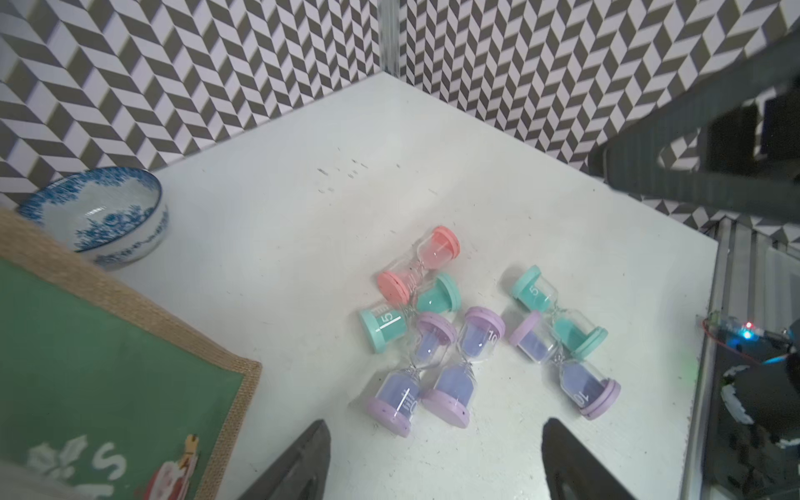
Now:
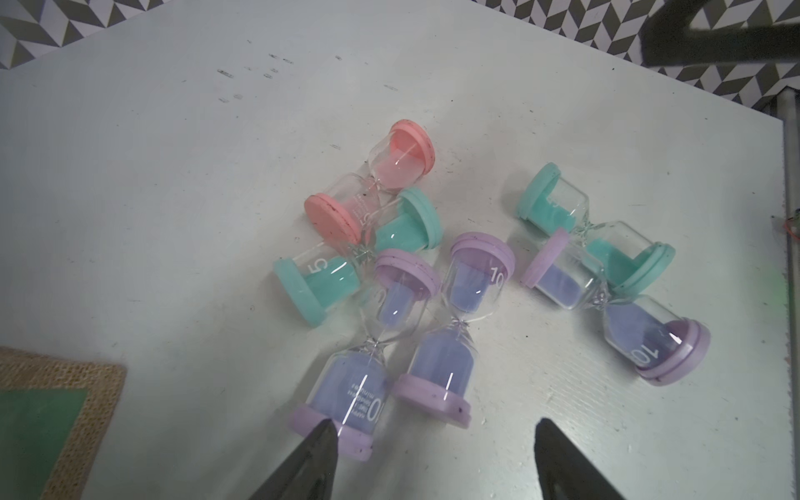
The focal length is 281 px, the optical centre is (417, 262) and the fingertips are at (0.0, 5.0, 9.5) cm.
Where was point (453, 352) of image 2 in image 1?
[461, 380]
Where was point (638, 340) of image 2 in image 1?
[579, 388]
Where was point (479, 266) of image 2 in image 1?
[482, 328]
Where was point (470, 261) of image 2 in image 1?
[476, 324]
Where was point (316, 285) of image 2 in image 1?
[383, 328]
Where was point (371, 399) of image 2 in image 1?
[413, 400]
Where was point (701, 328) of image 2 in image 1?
[616, 384]
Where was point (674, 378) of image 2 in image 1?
[597, 415]
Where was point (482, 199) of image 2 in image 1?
[489, 280]
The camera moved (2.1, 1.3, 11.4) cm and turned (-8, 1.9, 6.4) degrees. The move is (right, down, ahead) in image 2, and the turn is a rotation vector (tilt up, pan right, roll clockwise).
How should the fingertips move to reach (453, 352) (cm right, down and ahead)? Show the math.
Same point in image 1: (461, 380)
Lens distortion: small, but non-square pixels can throw off triangulation
Estimated depth: about 14.6 cm
Right of the camera: about 1.8 cm
Down from the camera: about 4.4 cm
Offset = (right, down, depth) - fingertips = (1.8, 4.4, 14.6) - (0.0, 5.0, 9.5) = (1.8, -0.6, 5.1) cm
Is that point where the fingertips would close? no
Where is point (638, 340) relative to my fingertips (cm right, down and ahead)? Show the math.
Same point in image 1: (579, 388)
Lens distortion: small
Without the rotation = (579, 388) rotated by (8, -1.9, -6.4) degrees = (570, 325)
Disparity in x = 570 - 638 = -68 px
Pixels from centre = 570 - 417 = 153 px
Depth = (focal length * move right - pixels from centre * move ahead) / disparity = (281 * 2.1 - 153 * 11.4) / (-68) = (590.1 - 1744.2) / (-68) = -1154.1 / (-68) = 17.0 cm
Right of the camera: about 13.4 cm
Down from the camera: about 4.3 cm
Offset = (right, down, depth) - fingertips = (13.4, 4.3, 17.0) - (0.0, 5.0, 9.5) = (13.4, -0.7, 7.5) cm
Is that point where the fingertips would close? no
